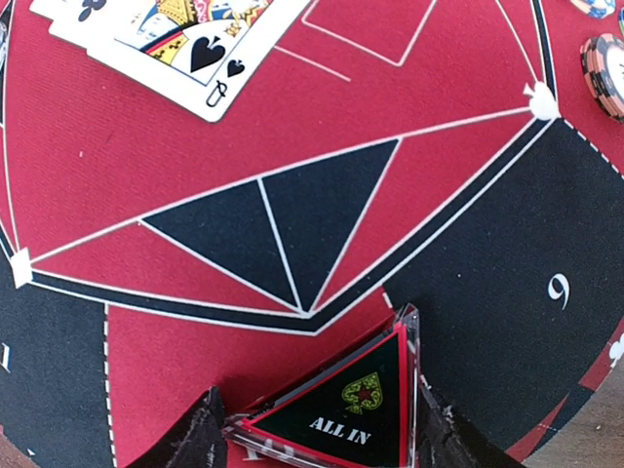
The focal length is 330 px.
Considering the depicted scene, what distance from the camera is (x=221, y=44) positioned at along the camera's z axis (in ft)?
0.291

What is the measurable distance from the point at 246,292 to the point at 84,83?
0.095 meters

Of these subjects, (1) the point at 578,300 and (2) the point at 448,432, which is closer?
(2) the point at 448,432

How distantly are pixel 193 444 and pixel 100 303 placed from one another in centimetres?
5.6

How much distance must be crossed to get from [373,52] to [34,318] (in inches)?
6.06

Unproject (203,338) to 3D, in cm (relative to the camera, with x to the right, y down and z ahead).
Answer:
(-3.4, 3.2, 9.3)

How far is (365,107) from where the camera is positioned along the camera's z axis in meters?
0.092

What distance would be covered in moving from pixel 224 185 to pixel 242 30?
50 millimetres

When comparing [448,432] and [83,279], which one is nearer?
[448,432]

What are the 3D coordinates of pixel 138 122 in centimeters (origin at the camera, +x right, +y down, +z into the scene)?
(-5.7, -3.5, 9.1)

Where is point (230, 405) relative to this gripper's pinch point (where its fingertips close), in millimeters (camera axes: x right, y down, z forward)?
(-29, 1, 1)

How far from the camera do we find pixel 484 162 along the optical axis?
0.093m

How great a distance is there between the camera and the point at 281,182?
0.092m

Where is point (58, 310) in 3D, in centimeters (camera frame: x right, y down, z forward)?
(-9.3, 2.8, 9.1)

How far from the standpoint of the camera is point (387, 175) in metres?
0.093

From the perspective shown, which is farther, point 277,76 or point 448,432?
point 277,76

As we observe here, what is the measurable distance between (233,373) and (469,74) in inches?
4.78

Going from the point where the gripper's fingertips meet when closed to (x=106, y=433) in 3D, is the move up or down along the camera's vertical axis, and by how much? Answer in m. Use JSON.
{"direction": "down", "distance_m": 0.023}

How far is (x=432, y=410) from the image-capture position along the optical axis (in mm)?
78

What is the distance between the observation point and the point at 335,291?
93 millimetres

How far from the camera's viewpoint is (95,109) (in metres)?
0.091

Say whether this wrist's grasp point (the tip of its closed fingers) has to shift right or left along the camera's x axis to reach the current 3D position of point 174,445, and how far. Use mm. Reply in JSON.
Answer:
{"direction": "left", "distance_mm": 35}

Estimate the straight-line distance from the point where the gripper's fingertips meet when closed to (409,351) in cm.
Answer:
3.2

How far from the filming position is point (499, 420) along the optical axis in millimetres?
94

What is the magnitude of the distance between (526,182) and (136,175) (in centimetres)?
12.5
